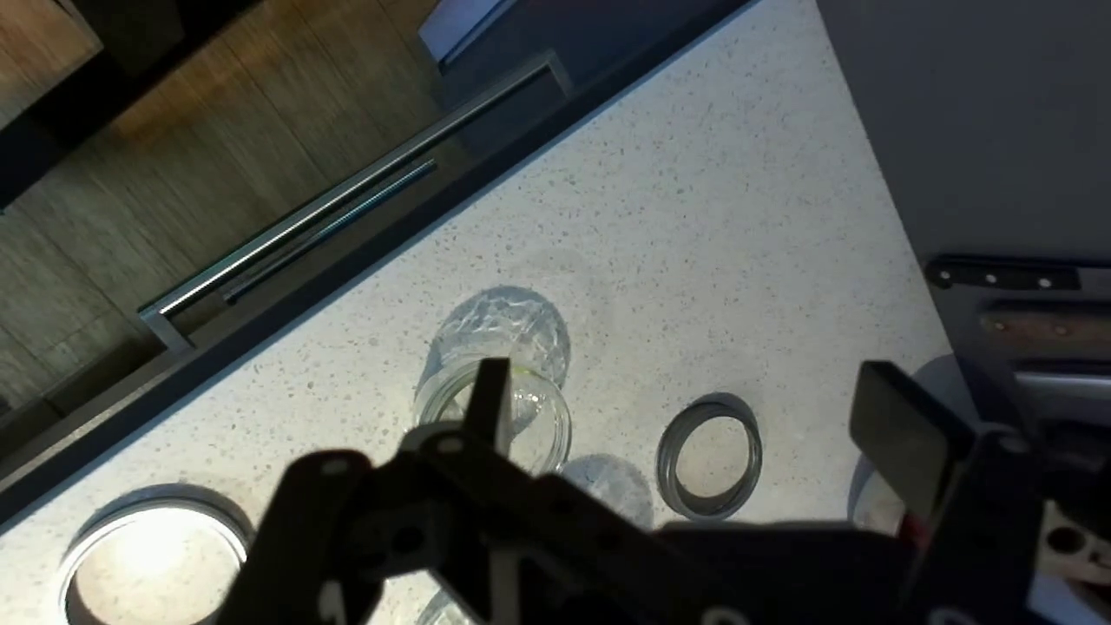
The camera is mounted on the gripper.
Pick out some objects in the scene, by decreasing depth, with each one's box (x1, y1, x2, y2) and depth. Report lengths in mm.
brown handled knife: [980, 307, 1111, 349], 493 mm
black ring: [656, 393, 763, 521], 483 mm
clear glass jar: [414, 286, 571, 475], 400 mm
round metal lid: [55, 485, 251, 625], 324 mm

